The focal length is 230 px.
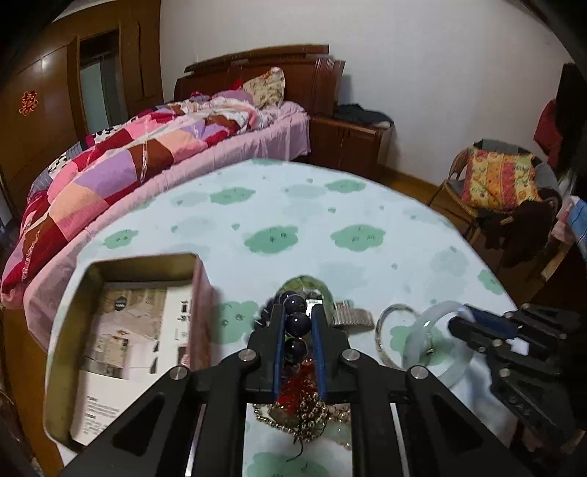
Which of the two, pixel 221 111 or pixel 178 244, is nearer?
pixel 178 244

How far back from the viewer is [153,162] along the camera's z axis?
0.713 m

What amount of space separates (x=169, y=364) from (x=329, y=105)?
5.643 ft

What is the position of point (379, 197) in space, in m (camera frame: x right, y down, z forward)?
(0.132, -0.087, 0.332)

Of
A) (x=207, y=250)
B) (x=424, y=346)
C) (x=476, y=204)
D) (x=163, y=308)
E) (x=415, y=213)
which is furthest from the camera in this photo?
(x=476, y=204)

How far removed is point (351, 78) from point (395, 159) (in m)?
0.756

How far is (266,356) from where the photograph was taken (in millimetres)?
76

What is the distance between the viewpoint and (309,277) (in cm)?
19.8

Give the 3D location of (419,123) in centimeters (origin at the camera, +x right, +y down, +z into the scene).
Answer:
(93.4, -98.2, 131.3)

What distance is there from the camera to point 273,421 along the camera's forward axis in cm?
13.1

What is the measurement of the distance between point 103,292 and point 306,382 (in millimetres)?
245

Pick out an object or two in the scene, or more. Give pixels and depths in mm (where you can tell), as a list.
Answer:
- thin clear bangle [396,330]
- metal watch band [352,317]
- open tin box [88,294]
- table [279,206]: 314 mm
- green jade bracelet [306,284]
- printed leaflet [128,330]: 170 mm

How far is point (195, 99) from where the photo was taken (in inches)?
62.00

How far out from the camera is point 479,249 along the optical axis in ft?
2.330

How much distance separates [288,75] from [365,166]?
0.938m

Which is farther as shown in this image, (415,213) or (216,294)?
(415,213)

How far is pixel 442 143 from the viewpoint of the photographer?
51.63 inches

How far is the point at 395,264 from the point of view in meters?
0.242
